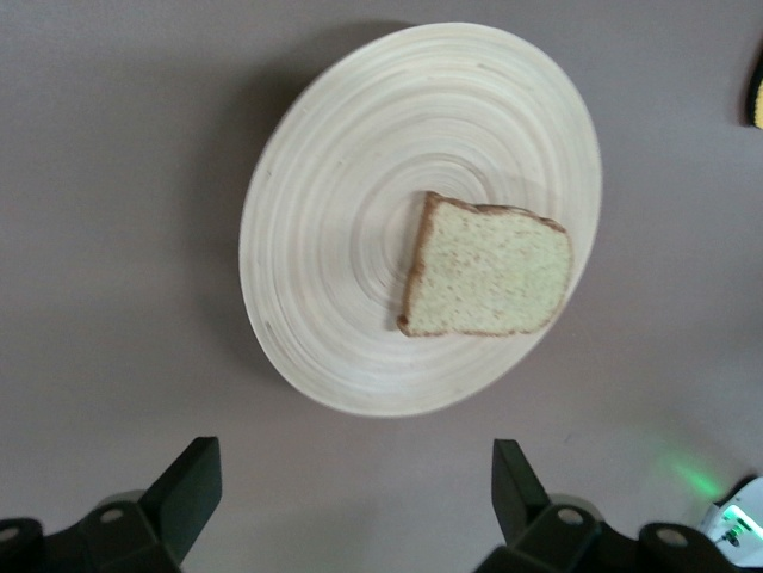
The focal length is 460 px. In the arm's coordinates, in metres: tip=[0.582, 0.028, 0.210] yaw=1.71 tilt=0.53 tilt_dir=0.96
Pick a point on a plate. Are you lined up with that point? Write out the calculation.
Plate: pixel (457, 110)
Spot straight below the gripper: (265, 283)
Offset right in the picture: about 0.155 m
Offset up in the picture: about 0.102 m
Picture right, in the arm's axes = (cos(yaw), sin(yaw)) = (cos(1.71), sin(1.71)) = (-0.139, 0.990)
Picture up, in the arm's axes = (-sin(yaw), cos(yaw)) = (-0.990, -0.139)
Move = offset right * picture right + offset up * picture up = 0.155 * (-0.139, 0.990) + 0.102 * (-0.990, -0.139) = (-0.123, 0.139) m
Goal = tip + move = (0.582, 0.028) + (-0.123, 0.139) = (0.459, 0.167) m
Length of the move = sqrt((-0.123)^2 + 0.139^2) = 0.186 m
Lined up (within 0.02 m)? 0.186 >= 0.02, so no
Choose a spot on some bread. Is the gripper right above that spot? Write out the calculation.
Bread: pixel (491, 269)
Spot straight below the gripper: (265, 283)
Offset right in the picture: about 0.186 m
Offset up in the picture: about -0.024 m, ignoring height (the point only appears above the landing spot because of the viewpoint)
Picture right, in the arm's axes = (cos(yaw), sin(yaw)) = (cos(1.71), sin(1.71)) = (-0.139, 0.990)
Picture up, in the arm's axes = (-sin(yaw), cos(yaw)) = (-0.990, -0.139)
Move = offset right * picture right + offset up * picture up = 0.186 * (-0.139, 0.990) + (-0.024) * (-0.990, -0.139) = (-0.002, 0.187) m
Goal = tip + move = (0.582, 0.028) + (-0.002, 0.187) = (0.580, 0.215) m
Length of the move = sqrt((-0.002)^2 + 0.187^2) = 0.187 m
Lined up (within 0.02 m)? 0.187 >= 0.02, so no
